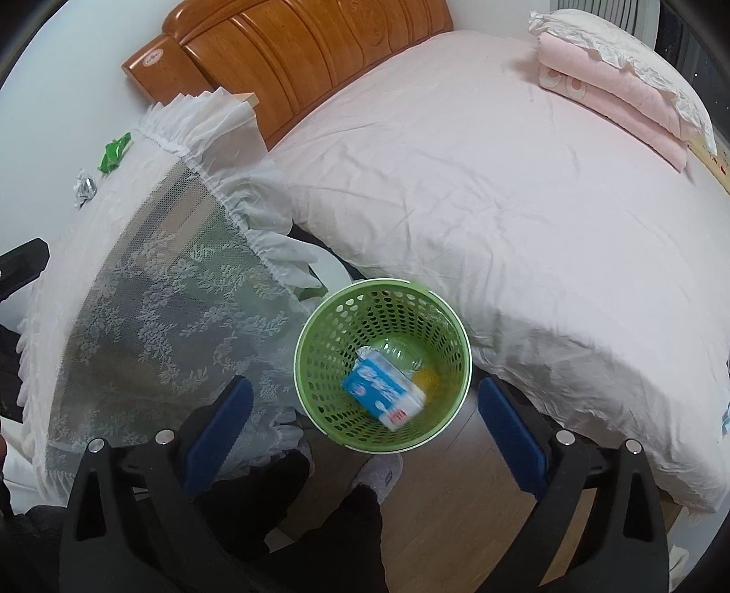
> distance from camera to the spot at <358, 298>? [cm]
I'd estimate 48 cm.
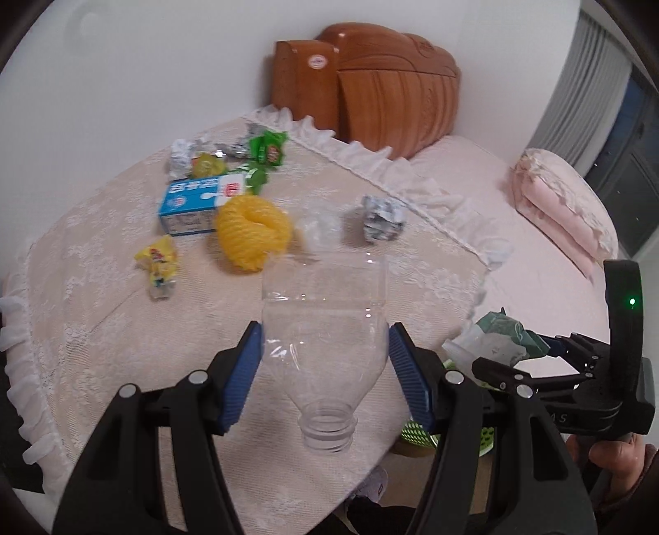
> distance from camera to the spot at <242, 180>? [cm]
I'd estimate 29 cm.
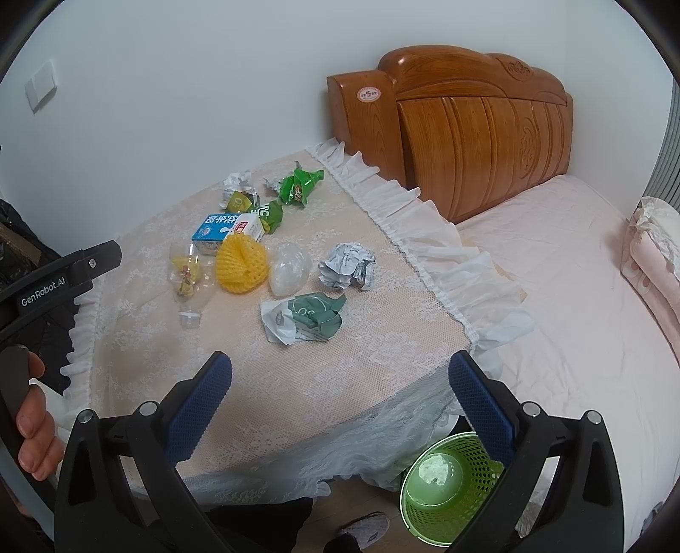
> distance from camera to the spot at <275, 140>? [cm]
I'd estimate 56 cm.
